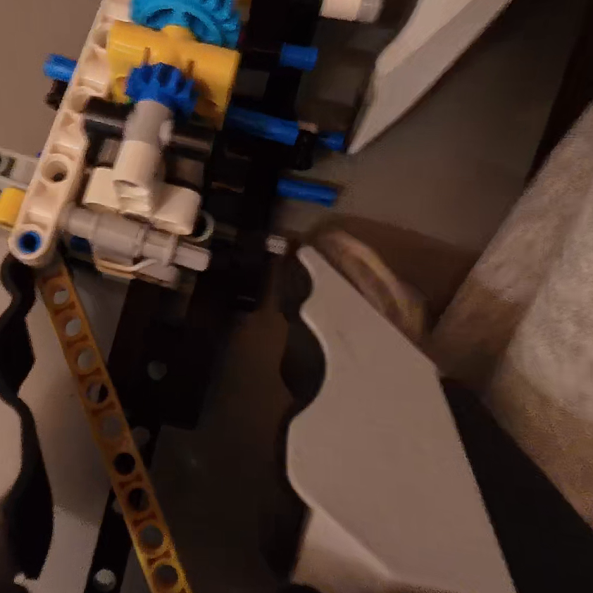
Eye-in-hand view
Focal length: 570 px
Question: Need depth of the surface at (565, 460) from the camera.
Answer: 108 millimeters

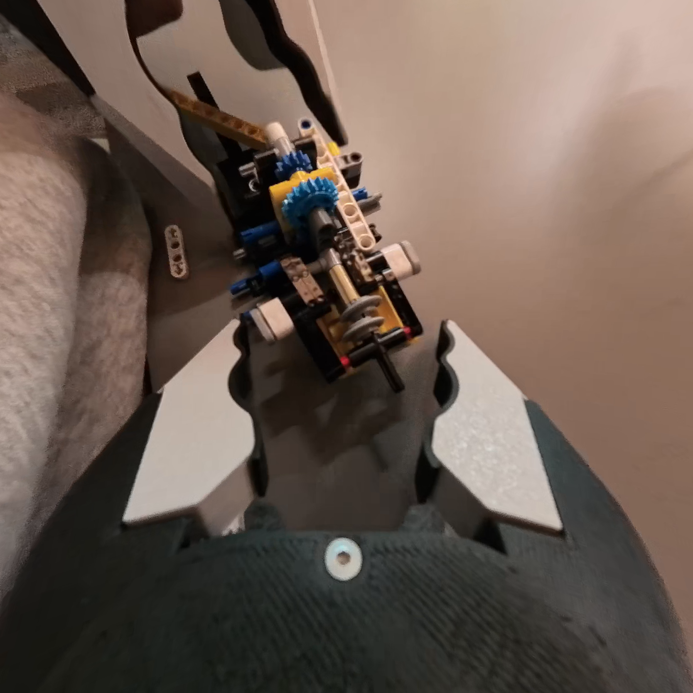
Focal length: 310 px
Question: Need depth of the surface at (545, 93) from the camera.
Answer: 202 millimeters

